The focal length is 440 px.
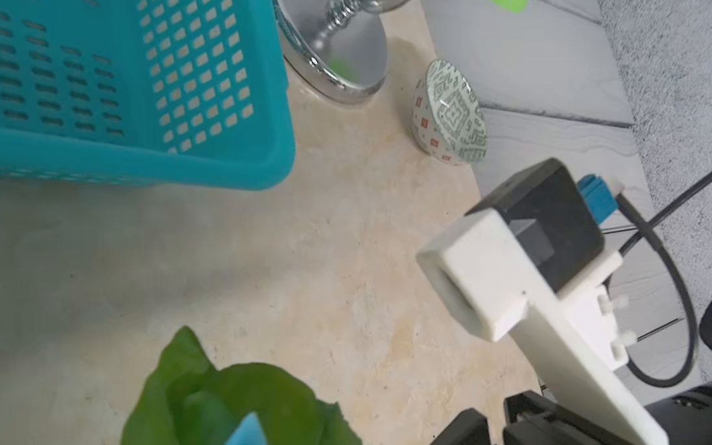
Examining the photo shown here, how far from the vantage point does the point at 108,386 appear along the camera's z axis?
0.903 feet

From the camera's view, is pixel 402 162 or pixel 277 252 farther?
pixel 402 162

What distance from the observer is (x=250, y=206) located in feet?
1.19

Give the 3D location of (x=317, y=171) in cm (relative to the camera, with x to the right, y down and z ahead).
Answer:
(-2.9, -3.9, 41.5)

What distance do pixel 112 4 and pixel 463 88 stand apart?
1.092 ft

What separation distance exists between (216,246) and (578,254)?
0.28 m

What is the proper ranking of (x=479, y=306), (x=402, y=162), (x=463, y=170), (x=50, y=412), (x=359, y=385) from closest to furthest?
(x=479, y=306) → (x=50, y=412) → (x=359, y=385) → (x=402, y=162) → (x=463, y=170)

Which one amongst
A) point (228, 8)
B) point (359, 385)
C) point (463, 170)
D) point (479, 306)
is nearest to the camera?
point (479, 306)

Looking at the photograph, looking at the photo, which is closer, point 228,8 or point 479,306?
point 479,306

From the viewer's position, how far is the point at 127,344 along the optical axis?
0.29m

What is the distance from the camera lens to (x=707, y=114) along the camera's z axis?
0.47 m

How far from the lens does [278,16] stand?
413mm

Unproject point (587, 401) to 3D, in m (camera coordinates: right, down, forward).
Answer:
(0.070, 0.051, 0.119)

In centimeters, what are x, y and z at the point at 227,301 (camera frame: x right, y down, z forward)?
(-8.6, 5.4, 33.2)

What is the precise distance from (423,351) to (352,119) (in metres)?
0.23

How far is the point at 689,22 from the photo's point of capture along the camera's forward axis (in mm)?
474

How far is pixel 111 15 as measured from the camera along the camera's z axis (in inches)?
13.16

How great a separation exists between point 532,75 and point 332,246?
14.37 inches

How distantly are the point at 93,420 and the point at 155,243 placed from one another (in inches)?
3.98

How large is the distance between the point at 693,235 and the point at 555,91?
0.829 ft

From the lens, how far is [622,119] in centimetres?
52.7

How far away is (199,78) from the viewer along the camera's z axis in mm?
301

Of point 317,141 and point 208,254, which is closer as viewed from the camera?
point 208,254
